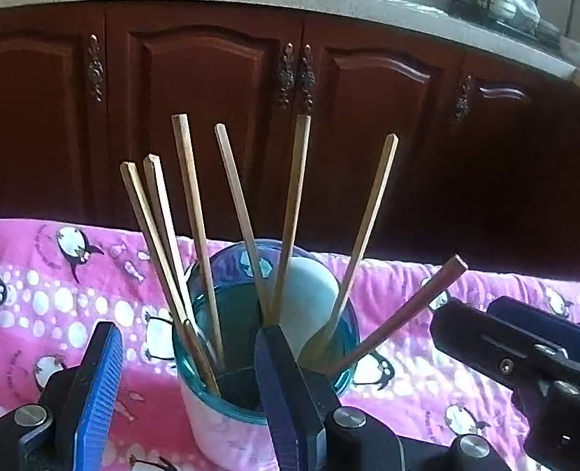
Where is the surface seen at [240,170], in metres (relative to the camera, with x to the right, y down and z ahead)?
(-0.113, -0.149, 0.981)

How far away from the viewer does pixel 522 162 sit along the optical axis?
1108 millimetres

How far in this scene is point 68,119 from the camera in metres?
0.818

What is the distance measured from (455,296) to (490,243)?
0.932 metres

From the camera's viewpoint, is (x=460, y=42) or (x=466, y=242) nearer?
(x=460, y=42)

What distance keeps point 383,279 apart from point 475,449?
0.371m

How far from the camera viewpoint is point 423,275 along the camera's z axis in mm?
449

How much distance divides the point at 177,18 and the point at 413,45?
509mm

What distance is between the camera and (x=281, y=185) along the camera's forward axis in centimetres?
102.4

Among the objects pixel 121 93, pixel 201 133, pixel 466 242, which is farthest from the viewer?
pixel 466 242

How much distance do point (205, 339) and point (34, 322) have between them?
0.603ft

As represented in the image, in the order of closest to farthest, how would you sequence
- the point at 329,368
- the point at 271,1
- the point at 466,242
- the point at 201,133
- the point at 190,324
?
the point at 190,324 → the point at 329,368 → the point at 271,1 → the point at 201,133 → the point at 466,242

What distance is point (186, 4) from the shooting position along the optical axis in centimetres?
73.3

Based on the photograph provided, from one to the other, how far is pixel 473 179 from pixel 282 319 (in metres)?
0.977

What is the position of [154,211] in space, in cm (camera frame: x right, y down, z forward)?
(-6.2, -1.1, 19.2)

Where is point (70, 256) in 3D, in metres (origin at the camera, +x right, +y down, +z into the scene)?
(-0.214, 0.021, 0.386)

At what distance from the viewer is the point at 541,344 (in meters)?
0.115

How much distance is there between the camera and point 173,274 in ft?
0.703

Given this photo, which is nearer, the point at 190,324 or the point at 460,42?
the point at 190,324

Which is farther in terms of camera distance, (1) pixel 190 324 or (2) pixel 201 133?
(2) pixel 201 133

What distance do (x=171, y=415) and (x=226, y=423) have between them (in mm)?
115

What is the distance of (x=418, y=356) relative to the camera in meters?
0.424

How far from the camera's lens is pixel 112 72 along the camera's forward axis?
0.781m
